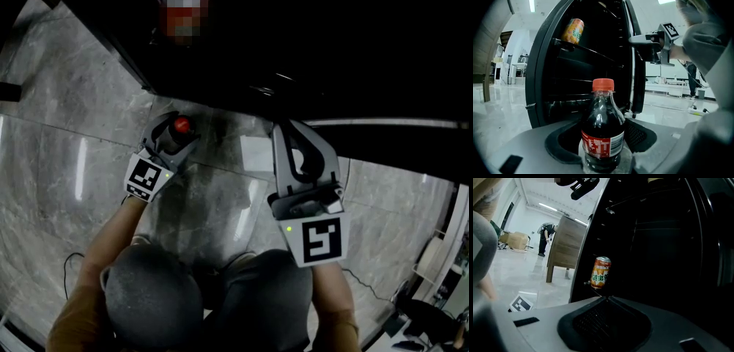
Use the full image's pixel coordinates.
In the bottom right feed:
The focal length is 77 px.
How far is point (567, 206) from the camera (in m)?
3.792
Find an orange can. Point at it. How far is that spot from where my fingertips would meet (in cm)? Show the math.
Where the fingertips would meet: at (604, 294), depth ~ 10.7 cm
Orange can: at (601, 272), depth ~ 26.3 cm
Forward = object depth - fingertip depth = 26.3 - 10.7 = 15.6 cm
Right of the fingertips ~ -2.0 cm
Down from the fingertips ~ -0.2 cm
Straight-line distance = sqrt(forward**2 + right**2 + down**2) = sqrt(15.6**2 + (-2.0)**2 + (-0.2)**2) = 15.7 cm
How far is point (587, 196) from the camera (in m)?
2.843
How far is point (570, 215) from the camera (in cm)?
467.2
